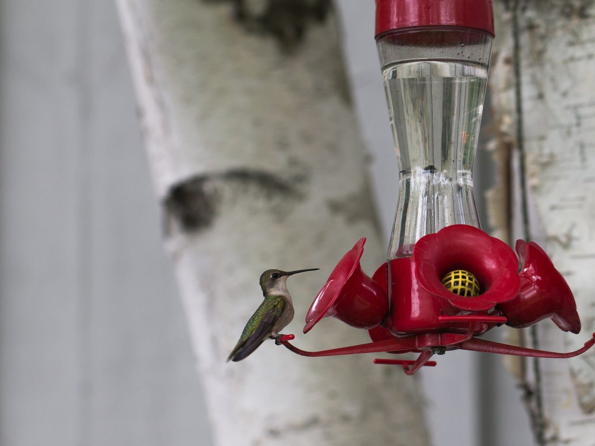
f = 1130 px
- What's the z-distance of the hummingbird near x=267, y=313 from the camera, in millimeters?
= 668
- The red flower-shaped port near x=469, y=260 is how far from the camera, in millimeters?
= 619
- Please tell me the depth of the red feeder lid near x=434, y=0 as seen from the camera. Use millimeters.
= 635
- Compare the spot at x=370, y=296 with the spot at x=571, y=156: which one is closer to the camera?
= spot at x=370, y=296
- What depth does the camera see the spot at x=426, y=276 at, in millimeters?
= 587
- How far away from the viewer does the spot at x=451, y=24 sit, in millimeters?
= 636
